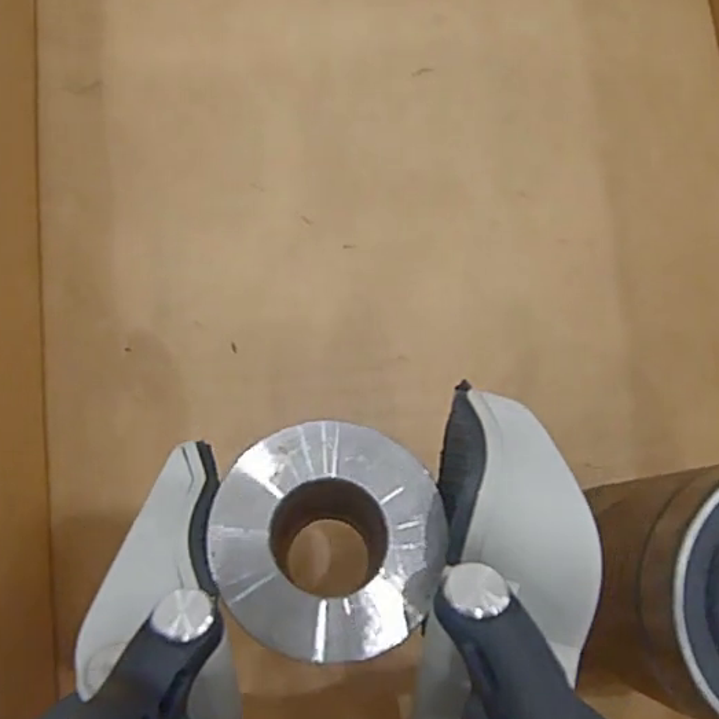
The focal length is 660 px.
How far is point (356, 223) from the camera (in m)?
0.182
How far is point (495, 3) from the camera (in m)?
0.190
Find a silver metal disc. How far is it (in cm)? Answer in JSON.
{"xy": [359, 626], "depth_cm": 10.6}
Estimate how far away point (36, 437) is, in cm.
16.2
